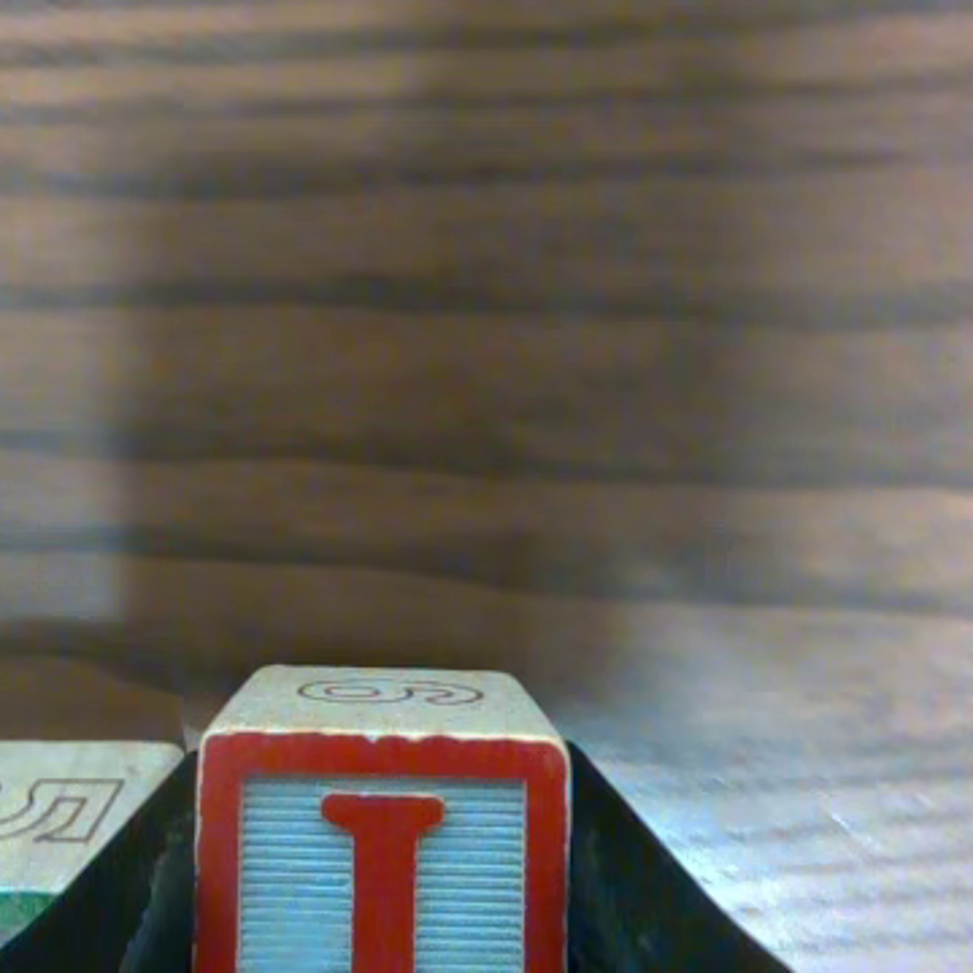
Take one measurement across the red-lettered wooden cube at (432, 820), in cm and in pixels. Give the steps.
Physical span ≈ 3.0 cm
Opposite edges: (201, 820), (568, 820)
Apparent span = 568 - 201 = 367 px
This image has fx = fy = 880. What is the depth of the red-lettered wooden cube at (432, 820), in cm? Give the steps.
Depth = focal length * physical span / apparent span = 880 * 3.0 / 367 = 7.2 cm
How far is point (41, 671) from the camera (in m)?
0.11
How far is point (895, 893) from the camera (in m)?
0.11
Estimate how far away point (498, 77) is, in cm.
9.4
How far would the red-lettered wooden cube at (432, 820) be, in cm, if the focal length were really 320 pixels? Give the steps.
Depth = focal length * physical span / apparent span = 320 * 3.0 / 367 = 2.6 cm
